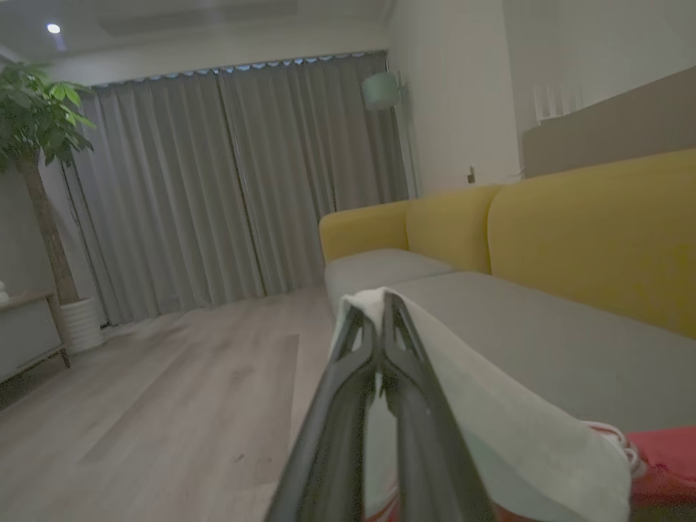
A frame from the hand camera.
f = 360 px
What's farther from the viewpoint: the spot at (246, 364) or the spot at (514, 189)? -> the spot at (246, 364)
Can you tell how far the spot at (229, 253) is from the camera (centimetres)? No need to be exact. Spell it out. -> three hundred forty-one centimetres
Does the spot at (546, 366) lie farther from the camera than the spot at (512, 320)? Answer yes or no. -> no
Tell me the distance from the camera to the spot at (300, 330). Report lengths in centimetres. No need to be exact. Spell it out. -> two hundred fifteen centimetres
What is the true 3D distance from the spot at (300, 330) to the spot at (512, 320) (centimetres)? No need to be exact. Spell it out. -> one hundred fifty-six centimetres
